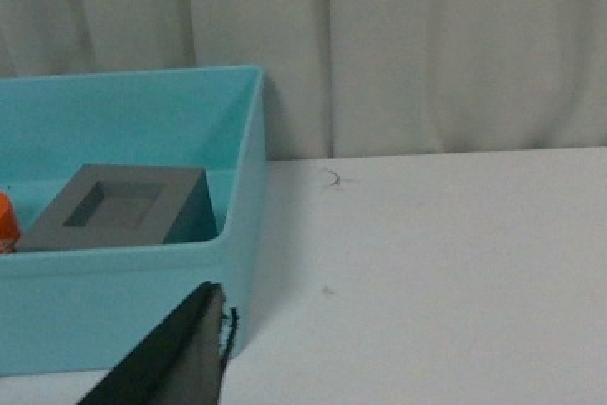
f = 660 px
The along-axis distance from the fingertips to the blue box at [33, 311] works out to 19.9 cm.
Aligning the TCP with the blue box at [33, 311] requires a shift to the left.
